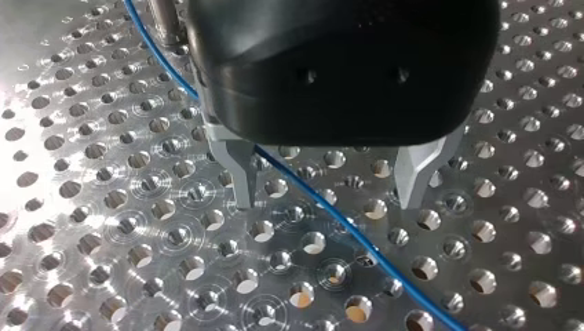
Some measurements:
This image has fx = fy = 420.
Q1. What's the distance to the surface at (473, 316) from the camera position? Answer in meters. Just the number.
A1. 0.141

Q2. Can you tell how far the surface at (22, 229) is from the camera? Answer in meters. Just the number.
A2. 0.161

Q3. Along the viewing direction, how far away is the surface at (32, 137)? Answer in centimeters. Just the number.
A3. 18.7

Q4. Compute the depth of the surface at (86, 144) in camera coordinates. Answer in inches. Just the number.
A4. 7.3

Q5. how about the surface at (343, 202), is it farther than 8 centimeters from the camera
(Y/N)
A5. Y

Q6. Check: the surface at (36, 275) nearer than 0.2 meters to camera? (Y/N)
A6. Y

